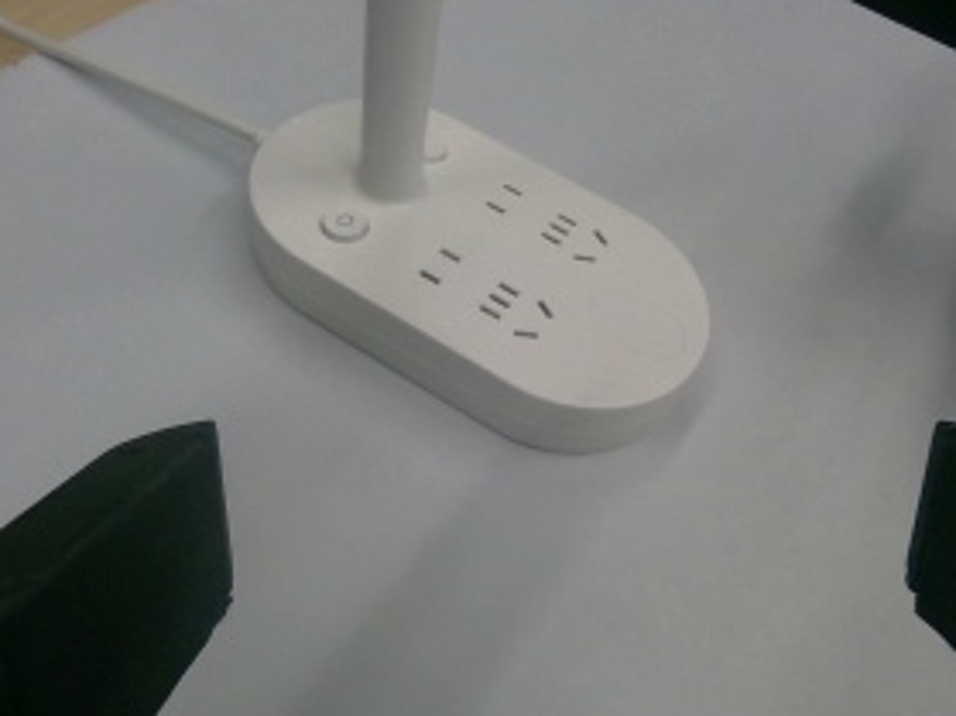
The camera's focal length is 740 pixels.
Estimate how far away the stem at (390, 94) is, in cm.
24.3
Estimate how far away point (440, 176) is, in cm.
28.2
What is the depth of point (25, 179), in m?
0.286
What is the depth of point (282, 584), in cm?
22.0
